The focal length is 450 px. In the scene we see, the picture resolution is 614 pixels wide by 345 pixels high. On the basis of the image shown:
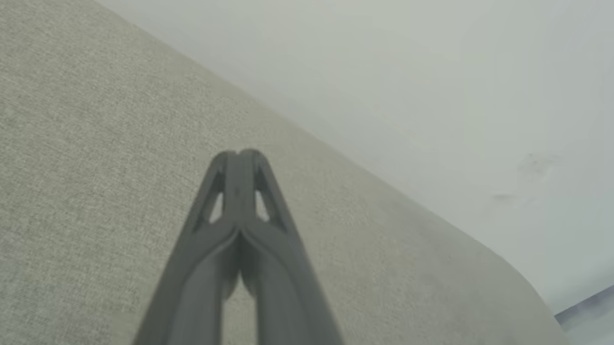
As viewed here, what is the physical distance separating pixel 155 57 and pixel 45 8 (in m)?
0.089

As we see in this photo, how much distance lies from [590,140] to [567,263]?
35.7 cm

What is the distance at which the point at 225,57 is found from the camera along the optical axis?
631 mm

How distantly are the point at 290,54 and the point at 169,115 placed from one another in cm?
36.1

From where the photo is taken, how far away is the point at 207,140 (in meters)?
0.324

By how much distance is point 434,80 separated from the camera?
0.698m

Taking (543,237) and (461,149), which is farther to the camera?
(543,237)

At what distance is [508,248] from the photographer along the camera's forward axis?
1006 millimetres

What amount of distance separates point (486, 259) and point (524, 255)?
53.1 cm

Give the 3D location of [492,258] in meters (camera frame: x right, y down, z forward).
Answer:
(0.224, 0.103, 0.579)

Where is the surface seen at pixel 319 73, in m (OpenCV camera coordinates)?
(0.019, -0.150, 0.666)

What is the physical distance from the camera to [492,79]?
2.323ft

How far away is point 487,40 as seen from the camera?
0.661m

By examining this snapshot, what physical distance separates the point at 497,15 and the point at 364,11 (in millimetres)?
189

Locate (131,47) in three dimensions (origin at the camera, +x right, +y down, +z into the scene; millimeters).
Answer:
(-141, -102, 340)

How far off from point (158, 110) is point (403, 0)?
427 millimetres

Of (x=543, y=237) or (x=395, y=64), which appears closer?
(x=395, y=64)

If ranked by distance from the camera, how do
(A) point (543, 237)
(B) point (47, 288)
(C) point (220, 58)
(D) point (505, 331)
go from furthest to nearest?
(A) point (543, 237), (C) point (220, 58), (D) point (505, 331), (B) point (47, 288)

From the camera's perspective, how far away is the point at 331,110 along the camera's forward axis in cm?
71.5

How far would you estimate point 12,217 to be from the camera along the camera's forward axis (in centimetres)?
18.5

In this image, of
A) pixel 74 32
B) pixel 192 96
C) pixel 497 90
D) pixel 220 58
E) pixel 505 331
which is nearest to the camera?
pixel 74 32

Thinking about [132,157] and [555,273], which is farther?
[555,273]

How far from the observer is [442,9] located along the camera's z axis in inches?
24.43
